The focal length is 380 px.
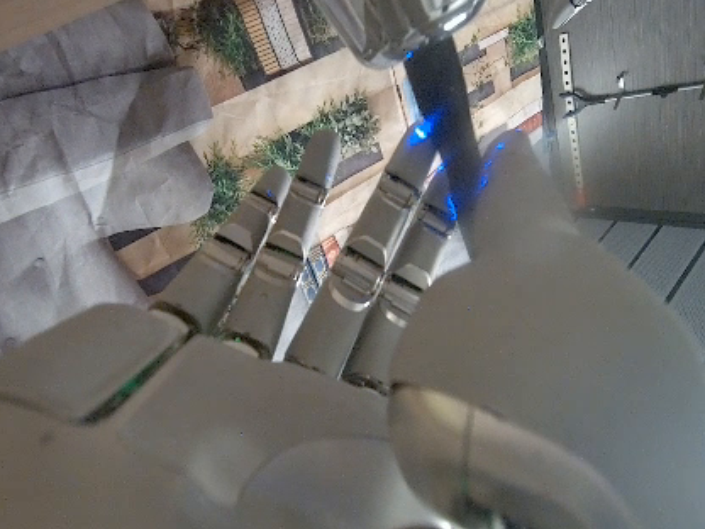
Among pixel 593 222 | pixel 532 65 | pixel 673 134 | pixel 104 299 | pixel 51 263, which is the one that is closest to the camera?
pixel 51 263

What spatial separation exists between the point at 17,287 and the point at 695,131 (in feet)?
7.694

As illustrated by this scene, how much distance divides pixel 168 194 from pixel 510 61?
810 millimetres

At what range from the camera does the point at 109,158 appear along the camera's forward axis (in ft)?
1.673

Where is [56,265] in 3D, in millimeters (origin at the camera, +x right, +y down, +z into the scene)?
(-399, 1, 486)

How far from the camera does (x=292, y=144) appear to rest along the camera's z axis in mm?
620

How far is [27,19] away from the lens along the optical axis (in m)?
0.380

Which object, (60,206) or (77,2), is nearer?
(77,2)

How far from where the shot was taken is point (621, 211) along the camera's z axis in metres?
2.154

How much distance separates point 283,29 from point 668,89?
1.872 m

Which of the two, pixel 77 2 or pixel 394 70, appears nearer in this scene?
pixel 77 2

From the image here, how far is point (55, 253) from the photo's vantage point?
1.579ft

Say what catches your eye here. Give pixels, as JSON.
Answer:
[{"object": "black handle", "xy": [446, 114]}]

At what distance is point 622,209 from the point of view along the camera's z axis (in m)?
2.142

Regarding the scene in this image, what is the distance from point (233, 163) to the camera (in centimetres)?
56.5

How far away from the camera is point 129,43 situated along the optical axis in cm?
48.9

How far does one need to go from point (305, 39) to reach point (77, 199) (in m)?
0.405

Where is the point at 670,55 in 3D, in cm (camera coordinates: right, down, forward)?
(130.1, -79.5, 163.7)
